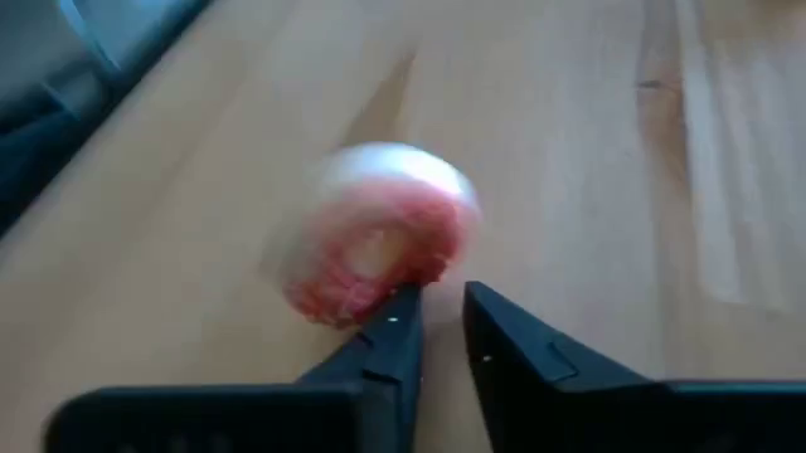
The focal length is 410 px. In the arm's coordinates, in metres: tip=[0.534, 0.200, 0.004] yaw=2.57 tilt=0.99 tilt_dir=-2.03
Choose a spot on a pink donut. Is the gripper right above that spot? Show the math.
Pink donut: at (377, 246)
Going straight down, the gripper lands at: (449, 298)
Error right in the picture ≈ -0.014 m
Error up in the picture ≈ 0.003 m
Picture right, in the arm's axes = (cos(yaw), sin(yaw)) = (cos(2.57), sin(2.57)) = (-0.841, 0.541)
Picture up, in the arm's axes = (-sin(yaw), cos(yaw)) = (-0.541, -0.841)
Move = error right × picture right + error up × picture up = -0.014 × (-0.841, 0.541) + 0.003 × (-0.541, -0.841) = (0.010, -0.010) m
Target = tip + move = (0.534, 0.200) + (0.010, -0.010) = (0.544, 0.190) m
Length of the move = √(0.010² + (-0.010)²) = 0.014 m
Lined up (within 0.02 m)? 0.014 < 0.02, so yes
